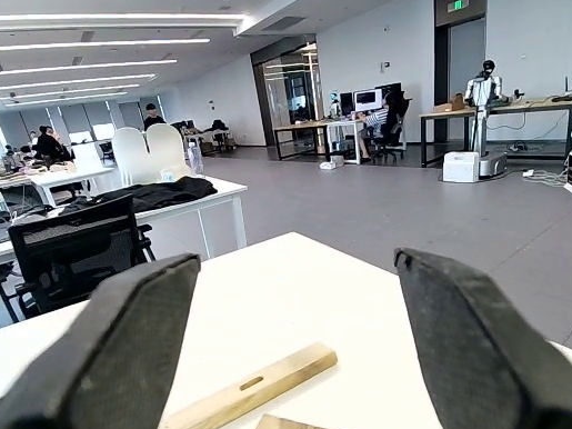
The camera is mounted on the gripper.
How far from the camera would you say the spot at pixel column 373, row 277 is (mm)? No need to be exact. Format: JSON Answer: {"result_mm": 574}
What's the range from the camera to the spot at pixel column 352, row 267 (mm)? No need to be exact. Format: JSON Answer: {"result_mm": 620}
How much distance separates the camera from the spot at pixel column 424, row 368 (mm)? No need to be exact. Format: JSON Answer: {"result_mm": 81}
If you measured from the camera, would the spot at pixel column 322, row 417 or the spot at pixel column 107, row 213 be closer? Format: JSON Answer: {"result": "spot at pixel column 322, row 417"}
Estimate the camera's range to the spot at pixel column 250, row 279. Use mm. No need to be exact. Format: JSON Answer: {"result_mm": 664}
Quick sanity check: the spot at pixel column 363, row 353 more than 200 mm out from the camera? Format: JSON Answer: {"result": true}
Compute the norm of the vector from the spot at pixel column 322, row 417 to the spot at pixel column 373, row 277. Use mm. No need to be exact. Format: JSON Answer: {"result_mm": 287}
